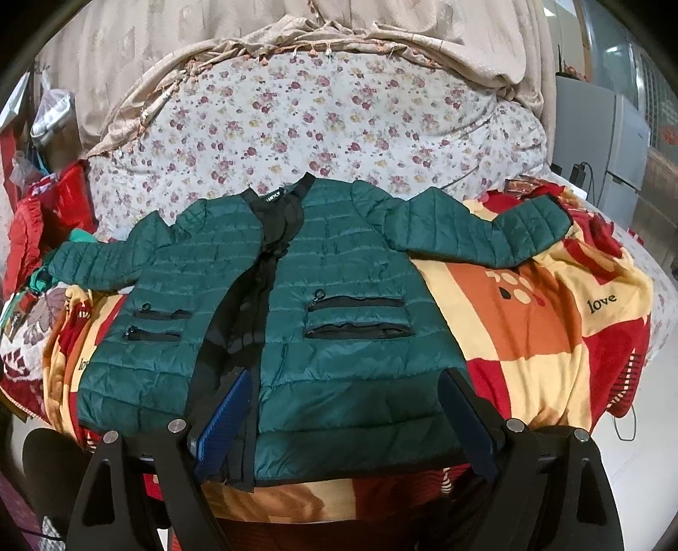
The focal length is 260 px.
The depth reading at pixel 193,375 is 219 mm.
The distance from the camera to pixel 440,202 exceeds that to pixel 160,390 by 225 mm.
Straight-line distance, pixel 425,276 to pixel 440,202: 160 mm.
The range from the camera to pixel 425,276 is 388 mm.
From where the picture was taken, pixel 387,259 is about 378 mm away.
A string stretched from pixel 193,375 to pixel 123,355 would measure 132 mm.
